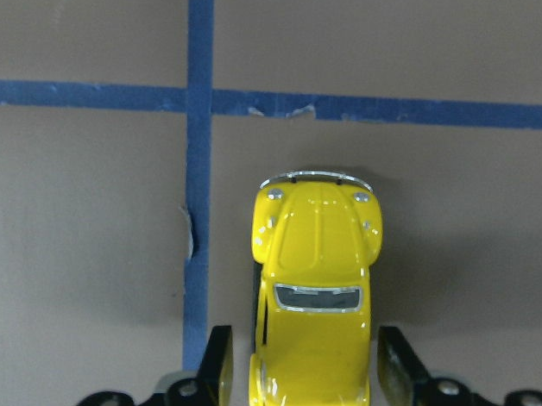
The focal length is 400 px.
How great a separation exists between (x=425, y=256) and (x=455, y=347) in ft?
0.144

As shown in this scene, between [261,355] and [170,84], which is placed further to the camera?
[170,84]

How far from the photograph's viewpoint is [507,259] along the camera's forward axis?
0.172m

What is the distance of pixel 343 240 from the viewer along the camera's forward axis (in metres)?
0.141

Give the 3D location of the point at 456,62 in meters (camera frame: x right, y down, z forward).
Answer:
(0.076, -0.058, 0.163)

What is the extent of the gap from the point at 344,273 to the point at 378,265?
39 millimetres

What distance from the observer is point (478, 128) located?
0.166 m

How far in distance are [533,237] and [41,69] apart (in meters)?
0.219

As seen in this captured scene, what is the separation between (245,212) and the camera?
170mm

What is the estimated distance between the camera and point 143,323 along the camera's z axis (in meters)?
0.175

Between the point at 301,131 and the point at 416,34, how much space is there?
6.1 centimetres

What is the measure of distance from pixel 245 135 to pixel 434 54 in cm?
8.4

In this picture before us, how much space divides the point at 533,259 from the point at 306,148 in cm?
11.0

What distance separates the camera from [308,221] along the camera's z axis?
0.470 feet

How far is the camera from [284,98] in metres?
0.165

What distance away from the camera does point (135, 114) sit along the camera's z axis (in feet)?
0.543

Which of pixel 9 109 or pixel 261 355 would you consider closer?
pixel 261 355

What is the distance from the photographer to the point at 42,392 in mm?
178

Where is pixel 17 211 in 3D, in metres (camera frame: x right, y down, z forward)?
(-0.107, 0.004, 0.170)

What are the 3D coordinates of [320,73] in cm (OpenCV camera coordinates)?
(2.0, -5.3, 16.4)

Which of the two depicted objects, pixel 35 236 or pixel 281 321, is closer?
pixel 281 321
